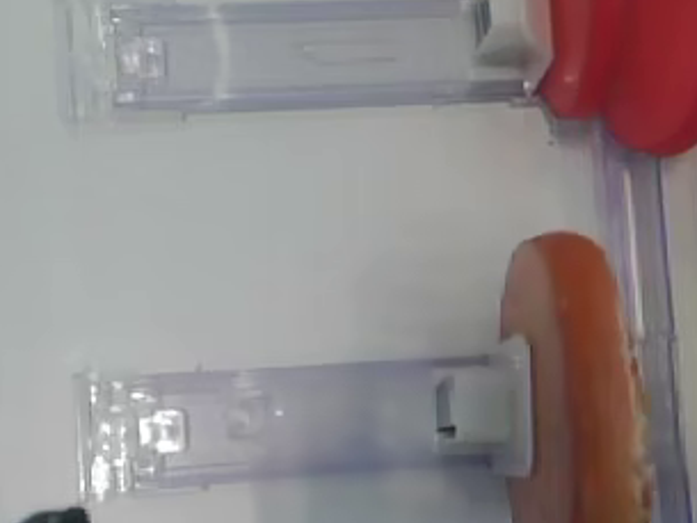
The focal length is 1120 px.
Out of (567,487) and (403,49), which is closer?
(567,487)

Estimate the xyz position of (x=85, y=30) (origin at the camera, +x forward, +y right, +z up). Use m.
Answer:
(0.355, -0.081, 0.071)

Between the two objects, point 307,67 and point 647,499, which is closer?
point 647,499

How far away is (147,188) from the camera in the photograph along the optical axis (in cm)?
35.0

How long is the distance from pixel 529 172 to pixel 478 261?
33 mm

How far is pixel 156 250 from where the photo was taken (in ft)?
1.14

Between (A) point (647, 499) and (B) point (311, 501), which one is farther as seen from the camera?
(B) point (311, 501)

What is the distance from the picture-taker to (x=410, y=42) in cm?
36.0

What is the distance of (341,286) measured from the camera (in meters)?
0.35

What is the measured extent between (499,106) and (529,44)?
0.04m

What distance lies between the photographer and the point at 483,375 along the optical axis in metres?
0.31

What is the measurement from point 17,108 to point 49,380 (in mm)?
84

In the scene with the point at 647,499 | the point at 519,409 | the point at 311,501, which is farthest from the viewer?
the point at 311,501

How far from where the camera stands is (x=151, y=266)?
34.7 cm

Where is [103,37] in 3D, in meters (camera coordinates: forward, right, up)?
(0.355, -0.076, 0.069)

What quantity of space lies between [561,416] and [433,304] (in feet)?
0.30

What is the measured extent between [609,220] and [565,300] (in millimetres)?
99

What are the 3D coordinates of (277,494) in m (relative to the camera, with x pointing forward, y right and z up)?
(0.340, -0.022, -0.071)

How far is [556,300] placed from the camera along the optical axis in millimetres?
267

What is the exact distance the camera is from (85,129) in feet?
1.15

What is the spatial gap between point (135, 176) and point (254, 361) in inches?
2.67

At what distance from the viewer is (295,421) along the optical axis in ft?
1.12

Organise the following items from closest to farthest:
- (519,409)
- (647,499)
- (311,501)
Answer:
(647,499) → (519,409) → (311,501)
